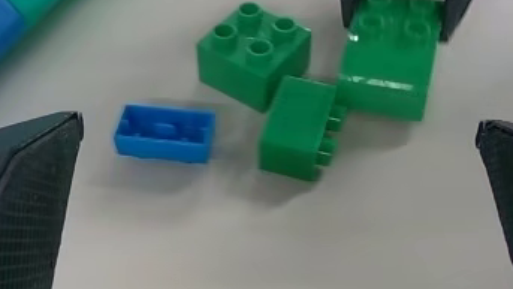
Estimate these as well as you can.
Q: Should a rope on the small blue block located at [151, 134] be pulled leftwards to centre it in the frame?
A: no
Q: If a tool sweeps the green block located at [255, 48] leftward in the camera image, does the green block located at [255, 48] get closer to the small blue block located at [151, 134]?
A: yes
